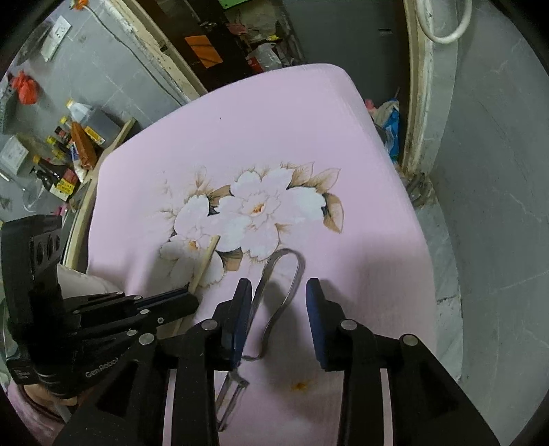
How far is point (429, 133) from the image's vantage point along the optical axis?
1.943 ft

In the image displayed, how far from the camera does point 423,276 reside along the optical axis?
11.6cm

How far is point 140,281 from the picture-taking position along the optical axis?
0.208m

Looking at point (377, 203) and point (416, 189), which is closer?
point (377, 203)

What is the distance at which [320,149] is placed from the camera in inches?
7.01

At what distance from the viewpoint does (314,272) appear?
14.0 cm

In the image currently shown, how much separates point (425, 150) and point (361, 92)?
44.0cm

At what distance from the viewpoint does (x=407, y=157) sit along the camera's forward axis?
770 millimetres

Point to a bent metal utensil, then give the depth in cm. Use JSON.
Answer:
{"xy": [285, 274], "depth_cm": 14.8}

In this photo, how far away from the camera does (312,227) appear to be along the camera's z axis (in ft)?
0.508

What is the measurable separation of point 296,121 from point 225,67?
4.281ft

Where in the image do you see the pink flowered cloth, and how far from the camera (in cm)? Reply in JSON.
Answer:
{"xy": [240, 130], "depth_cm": 23.2}

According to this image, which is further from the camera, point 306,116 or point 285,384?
point 306,116

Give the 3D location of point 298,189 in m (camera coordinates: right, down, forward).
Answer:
(0.018, -0.035, 0.173)

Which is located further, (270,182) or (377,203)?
(270,182)

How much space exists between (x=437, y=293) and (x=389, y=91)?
0.993 metres

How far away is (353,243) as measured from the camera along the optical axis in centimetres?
13.8

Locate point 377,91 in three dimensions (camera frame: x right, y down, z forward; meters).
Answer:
(0.521, -0.717, 0.810)

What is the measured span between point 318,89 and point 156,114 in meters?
0.609
